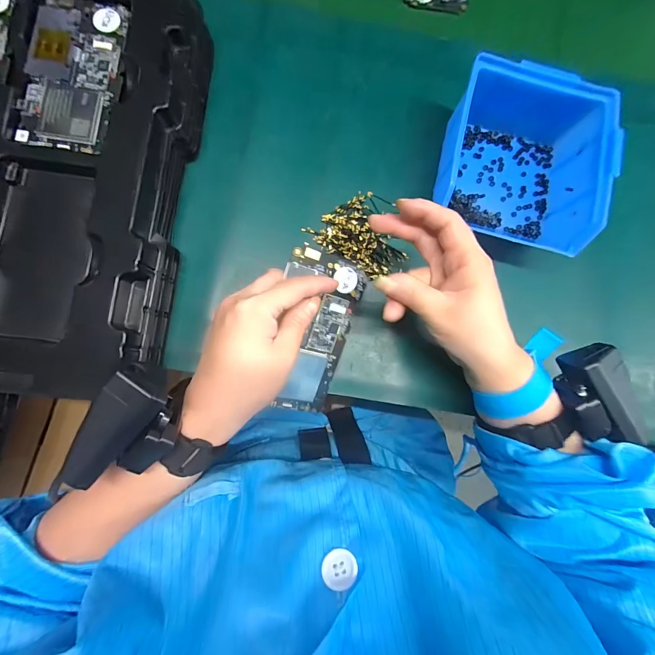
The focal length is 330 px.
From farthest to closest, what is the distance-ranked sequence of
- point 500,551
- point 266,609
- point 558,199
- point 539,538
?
1. point 558,199
2. point 539,538
3. point 500,551
4. point 266,609

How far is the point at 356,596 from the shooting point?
0.178 metres

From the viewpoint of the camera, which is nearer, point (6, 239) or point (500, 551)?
point (500, 551)

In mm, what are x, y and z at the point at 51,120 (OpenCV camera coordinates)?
(-210, -157, 253)

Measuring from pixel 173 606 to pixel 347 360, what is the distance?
191mm

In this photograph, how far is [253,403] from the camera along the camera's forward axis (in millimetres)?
216

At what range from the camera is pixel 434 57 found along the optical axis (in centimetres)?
32.0

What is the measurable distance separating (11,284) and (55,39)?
192mm

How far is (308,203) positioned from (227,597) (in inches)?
11.16

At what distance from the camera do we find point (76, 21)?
26.1cm

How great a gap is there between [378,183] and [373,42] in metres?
0.142

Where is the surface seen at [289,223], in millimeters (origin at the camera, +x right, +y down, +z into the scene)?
(-34, -94, 301)

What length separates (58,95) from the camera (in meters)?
0.255

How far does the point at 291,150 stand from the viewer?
30.6 cm

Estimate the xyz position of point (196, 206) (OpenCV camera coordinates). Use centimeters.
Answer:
(-11.5, -10.5, 29.1)

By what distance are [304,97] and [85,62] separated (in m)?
0.174

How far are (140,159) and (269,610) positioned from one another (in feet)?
0.971

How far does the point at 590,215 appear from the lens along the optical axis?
0.858ft

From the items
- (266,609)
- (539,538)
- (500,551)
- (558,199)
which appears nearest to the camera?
(266,609)

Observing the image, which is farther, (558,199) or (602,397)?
(558,199)

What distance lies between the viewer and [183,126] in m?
0.279

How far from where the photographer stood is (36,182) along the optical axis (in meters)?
0.254

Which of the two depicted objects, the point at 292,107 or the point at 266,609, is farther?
the point at 292,107
